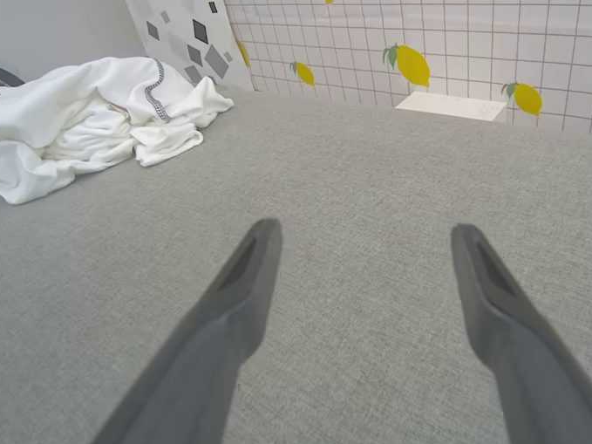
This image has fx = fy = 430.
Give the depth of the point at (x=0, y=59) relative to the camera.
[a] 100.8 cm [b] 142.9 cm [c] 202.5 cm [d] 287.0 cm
[b] 142.9 cm
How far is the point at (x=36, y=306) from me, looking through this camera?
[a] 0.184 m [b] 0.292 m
[b] 0.292 m
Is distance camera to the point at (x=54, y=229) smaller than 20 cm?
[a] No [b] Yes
[a] No
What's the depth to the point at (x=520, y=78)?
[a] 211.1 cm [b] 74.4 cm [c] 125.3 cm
[b] 74.4 cm
